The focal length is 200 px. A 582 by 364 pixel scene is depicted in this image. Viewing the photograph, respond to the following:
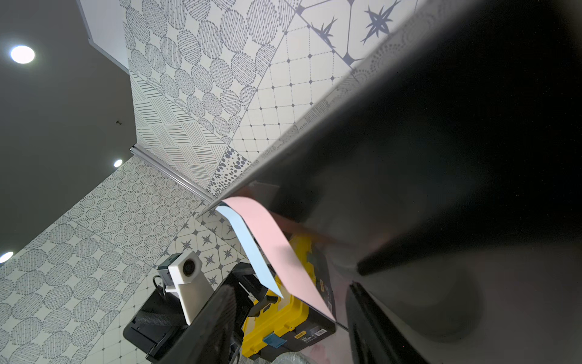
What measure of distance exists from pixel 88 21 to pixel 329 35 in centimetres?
84.3

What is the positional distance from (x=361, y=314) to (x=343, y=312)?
6.4 cm

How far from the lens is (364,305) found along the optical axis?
0.08m

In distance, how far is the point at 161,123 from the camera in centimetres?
71.5

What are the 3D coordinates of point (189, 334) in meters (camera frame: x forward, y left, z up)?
(0.065, 0.032, -0.046)

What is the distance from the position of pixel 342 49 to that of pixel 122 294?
0.96 m

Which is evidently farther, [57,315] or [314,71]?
[57,315]

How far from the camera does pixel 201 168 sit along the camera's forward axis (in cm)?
83.2

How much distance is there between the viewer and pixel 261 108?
502mm

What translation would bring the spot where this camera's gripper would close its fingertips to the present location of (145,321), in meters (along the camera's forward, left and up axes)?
(0.201, 0.209, -0.144)

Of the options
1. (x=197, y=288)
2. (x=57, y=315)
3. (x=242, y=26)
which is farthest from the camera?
(x=57, y=315)

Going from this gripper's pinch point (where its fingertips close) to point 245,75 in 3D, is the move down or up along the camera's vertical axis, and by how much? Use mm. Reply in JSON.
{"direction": "up", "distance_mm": 264}

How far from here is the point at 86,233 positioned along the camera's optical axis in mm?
717

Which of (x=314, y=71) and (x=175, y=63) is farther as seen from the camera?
(x=175, y=63)

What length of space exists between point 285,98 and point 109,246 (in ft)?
2.65

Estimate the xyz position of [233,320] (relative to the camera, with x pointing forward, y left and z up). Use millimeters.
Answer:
(90, 24, -59)

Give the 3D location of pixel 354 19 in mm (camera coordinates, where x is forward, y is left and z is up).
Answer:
(313, -103, 227)

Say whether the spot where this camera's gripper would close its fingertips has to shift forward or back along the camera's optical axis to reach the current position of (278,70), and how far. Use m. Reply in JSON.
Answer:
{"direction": "forward", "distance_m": 0.322}

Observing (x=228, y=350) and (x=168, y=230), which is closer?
(x=228, y=350)

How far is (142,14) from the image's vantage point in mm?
445

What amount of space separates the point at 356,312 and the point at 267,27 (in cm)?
42.4

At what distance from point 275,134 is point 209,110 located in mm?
205

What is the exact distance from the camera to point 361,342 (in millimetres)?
75

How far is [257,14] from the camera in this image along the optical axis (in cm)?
35.9

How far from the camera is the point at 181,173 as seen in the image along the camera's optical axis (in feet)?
3.07

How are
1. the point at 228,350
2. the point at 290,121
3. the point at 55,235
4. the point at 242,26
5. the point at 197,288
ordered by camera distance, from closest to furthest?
the point at 228,350, the point at 197,288, the point at 242,26, the point at 290,121, the point at 55,235

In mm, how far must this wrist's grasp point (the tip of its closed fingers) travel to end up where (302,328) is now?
679
